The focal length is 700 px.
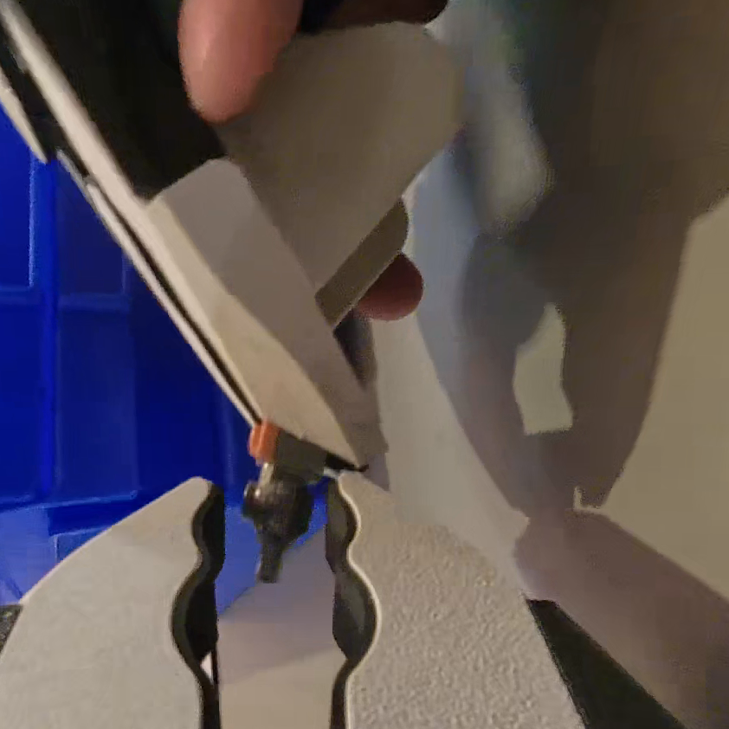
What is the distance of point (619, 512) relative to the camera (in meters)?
0.133

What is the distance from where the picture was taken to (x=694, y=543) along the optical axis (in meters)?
0.118

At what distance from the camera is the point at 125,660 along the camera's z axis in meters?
0.076

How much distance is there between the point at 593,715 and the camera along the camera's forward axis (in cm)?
7.4

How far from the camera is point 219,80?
0.366 ft

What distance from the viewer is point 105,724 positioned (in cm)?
6.6

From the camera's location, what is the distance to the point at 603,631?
0.131 meters

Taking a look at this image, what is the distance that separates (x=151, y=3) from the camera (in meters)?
0.114
